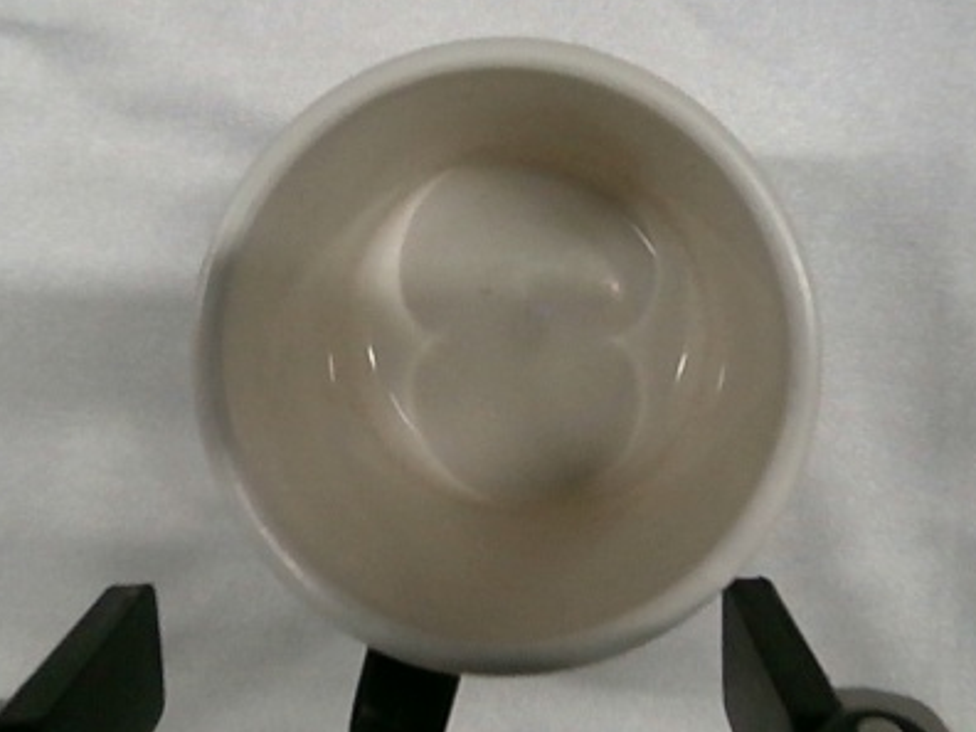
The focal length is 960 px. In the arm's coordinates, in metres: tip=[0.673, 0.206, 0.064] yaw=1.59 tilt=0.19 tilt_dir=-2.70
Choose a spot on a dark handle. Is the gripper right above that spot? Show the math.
Dark handle: pixel (402, 711)
Spot straight below the gripper: (449, 582)
Gap right in the image ≈ -0.008 m
Gap up in the image ≈ -0.023 m
Image right, in the arm's axes = (cos(yaw), sin(yaw)) = (cos(1.59), sin(1.59)) = (-0.019, 1.000)
Image up, in the arm's axes = (-sin(yaw), cos(yaw)) = (-1.000, -0.019)
Move = gap right × image right + gap up × image up = -0.008 × (-0.019, 1.000) + (-0.023) × (-1.000, -0.019) = (0.023, -0.008) m
Target = tip + move = (0.673, 0.206) + (0.023, -0.008) = (0.696, 0.198) m
Length of the move = √(0.023² + (-0.008)²) = 0.024 m
Lined up (within 0.02 m)? 0.024 ≥ 0.02, so no
